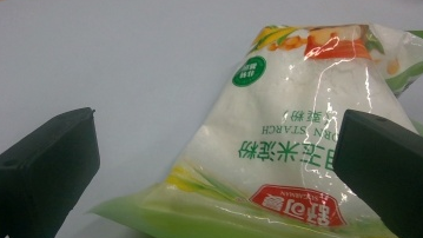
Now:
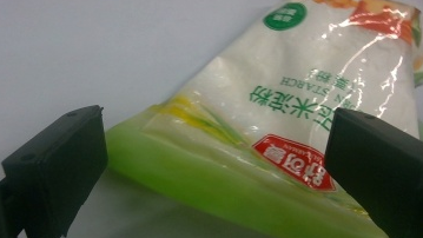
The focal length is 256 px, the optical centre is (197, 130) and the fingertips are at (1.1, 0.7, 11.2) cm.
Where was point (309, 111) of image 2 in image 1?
[293, 153]
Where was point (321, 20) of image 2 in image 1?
[279, 65]
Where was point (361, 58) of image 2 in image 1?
[326, 88]
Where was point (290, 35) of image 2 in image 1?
[257, 87]
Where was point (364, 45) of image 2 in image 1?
[325, 74]
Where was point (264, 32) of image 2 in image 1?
[235, 91]
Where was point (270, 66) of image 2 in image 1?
[249, 120]
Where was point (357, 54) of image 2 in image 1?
[321, 85]
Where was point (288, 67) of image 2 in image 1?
[264, 116]
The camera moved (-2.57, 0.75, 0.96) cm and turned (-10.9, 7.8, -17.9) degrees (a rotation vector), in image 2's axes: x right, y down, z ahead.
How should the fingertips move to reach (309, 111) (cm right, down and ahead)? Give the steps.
Same point in image 1: (293, 153)
Lens distortion: small
With the camera's turn undone = (293, 153) rotated by (10.9, -7.8, 17.9) degrees = (251, 127)
Disparity in x = 251 - 309 = -58 px
Pixels from centre = 251 - 197 = 54 px
Depth = (focal length * move right - pixels from centre * move ahead) / disparity = (256 * (-2.57) - 54 * 0.96) / (-58) = (-657.92 - 51.84) / (-58) = -709.76 / (-58) = 12.2 cm
Right of the camera = (x - centre x) * depth / focal length = (309 - 197) * 12.2 / 256 = 5.3 cm
Down from the camera = (y - centre y) * depth / focal length = (111 - 130) * 12.2 / 256 = -0.9 cm
From the fingertips = (right, down, depth) - fingertips = (5.3, -0.9, 12.2) - (1.1, 0.7, 11.2) = (4.2, -1.6, 1.0) cm
If I closed now, would that point be between the fingertips? maybe
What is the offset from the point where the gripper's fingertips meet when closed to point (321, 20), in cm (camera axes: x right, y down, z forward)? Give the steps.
Same point in image 1: (279, 65)
Lens distortion: small
With the camera's turn undone = (279, 65) rotated by (10.9, -7.8, 17.9) degrees = (270, 39)
Disparity in x = 270 - 321 = -51 px
Pixels from centre = 270 - 197 = 73 px
Depth = (focal length * move right - pixels from centre * move ahead) / disparity = (256 * (-2.57) - 73 * 0.96) / (-51) = (-657.92 - 70.08) / (-51) = -728 / (-51) = 14.3 cm
Right of the camera = (x - centre x) * depth / focal length = (321 - 197) * 14.3 / 256 = 6.9 cm
Down from the camera = (y - centre y) * depth / focal length = (20 - 130) * 14.3 / 256 = -6.1 cm
From the fingertips = (right, down, depth) - fingertips = (6.9, -6.1, 14.3) - (1.1, 0.7, 11.2) = (5.8, -6.8, 3.1) cm
If I closed now, would that point be between the fingertips? no
